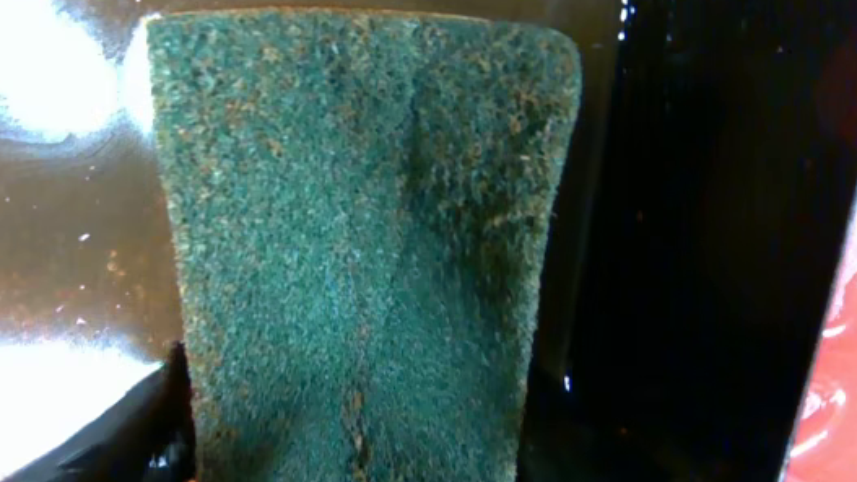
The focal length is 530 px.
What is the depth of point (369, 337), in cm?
7.0
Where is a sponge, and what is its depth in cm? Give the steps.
Location: (358, 238)
Edges: (176, 245), (545, 245)
Size in the image = 545 - 176 = 369 px
True size: about 4.6 cm
Distance from the camera = focal length * true size / size in the image = 530 * 4.6 / 369 = 6.6 cm
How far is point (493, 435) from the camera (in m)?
0.07
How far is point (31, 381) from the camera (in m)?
0.09
